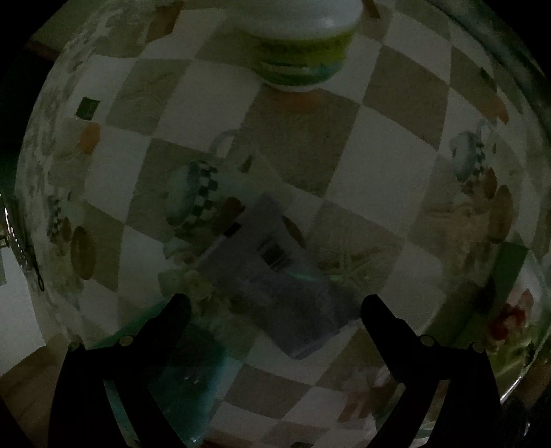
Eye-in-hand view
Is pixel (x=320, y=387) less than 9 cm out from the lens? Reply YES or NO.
NO
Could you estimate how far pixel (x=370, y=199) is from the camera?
11.7 cm
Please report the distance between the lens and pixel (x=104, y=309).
15.7 cm
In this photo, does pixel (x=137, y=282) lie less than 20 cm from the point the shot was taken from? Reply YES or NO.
YES
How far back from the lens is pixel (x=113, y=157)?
12.6 cm
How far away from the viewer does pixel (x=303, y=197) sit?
12.2 cm
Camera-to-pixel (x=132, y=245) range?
13.8 cm
